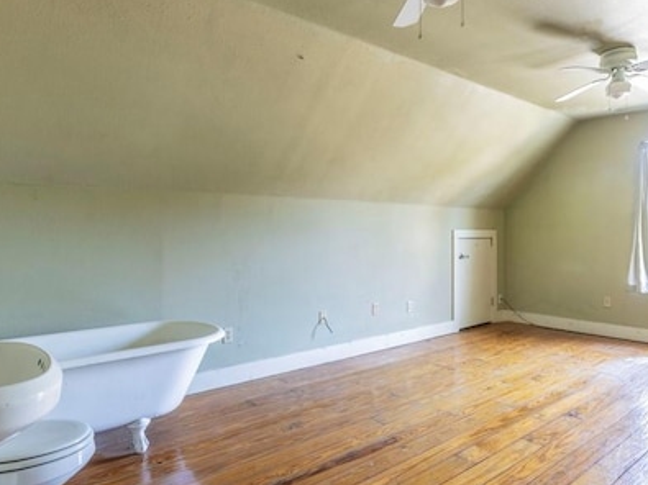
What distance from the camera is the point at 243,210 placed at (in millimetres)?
3991

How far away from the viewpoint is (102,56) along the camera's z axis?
8.60 ft

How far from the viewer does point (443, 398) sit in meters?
3.42

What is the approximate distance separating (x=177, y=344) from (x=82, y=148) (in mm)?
1365

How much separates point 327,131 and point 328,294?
5.06 feet

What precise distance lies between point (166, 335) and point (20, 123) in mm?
1494

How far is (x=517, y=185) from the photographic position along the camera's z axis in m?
6.01

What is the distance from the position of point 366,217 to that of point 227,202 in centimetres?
152

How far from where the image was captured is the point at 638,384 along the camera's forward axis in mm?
3636

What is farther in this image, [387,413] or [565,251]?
[565,251]

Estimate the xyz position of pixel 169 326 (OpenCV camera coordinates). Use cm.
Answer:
(-103, 57, 330)

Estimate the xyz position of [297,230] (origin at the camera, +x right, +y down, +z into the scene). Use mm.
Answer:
(-221, -103, 4318)

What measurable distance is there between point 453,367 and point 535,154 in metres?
2.91

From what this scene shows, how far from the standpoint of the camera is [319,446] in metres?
2.70

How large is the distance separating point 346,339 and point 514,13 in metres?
3.08

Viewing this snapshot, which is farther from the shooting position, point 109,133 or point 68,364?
point 109,133

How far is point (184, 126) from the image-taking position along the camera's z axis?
10.6 feet

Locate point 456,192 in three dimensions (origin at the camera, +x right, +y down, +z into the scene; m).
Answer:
(1.54, -0.57, 5.46)

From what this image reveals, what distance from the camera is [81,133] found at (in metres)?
2.96

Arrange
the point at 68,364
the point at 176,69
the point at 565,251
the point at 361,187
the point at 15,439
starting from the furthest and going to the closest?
the point at 565,251
the point at 361,187
the point at 176,69
the point at 68,364
the point at 15,439

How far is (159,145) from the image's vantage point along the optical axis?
326 cm

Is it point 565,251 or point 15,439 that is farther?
point 565,251

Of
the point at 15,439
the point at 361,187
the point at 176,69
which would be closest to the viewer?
the point at 15,439
